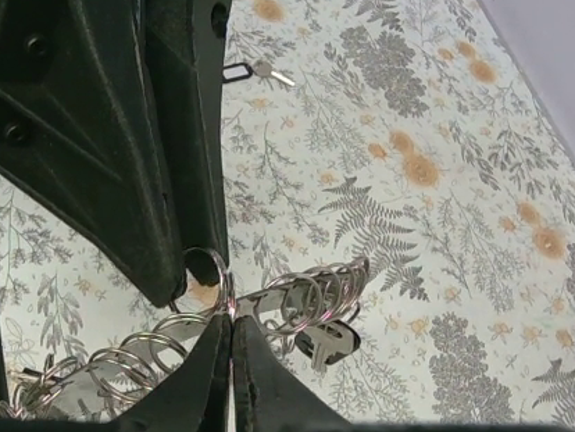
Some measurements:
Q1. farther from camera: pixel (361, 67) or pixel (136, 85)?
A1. pixel (361, 67)

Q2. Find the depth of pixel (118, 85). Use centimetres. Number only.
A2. 13.9

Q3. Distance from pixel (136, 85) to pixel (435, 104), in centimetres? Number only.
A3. 62.1

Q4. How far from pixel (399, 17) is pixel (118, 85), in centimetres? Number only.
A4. 70.9

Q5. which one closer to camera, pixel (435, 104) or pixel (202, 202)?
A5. pixel (202, 202)

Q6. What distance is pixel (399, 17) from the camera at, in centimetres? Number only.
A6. 77.9

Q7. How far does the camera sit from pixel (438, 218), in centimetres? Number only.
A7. 62.3

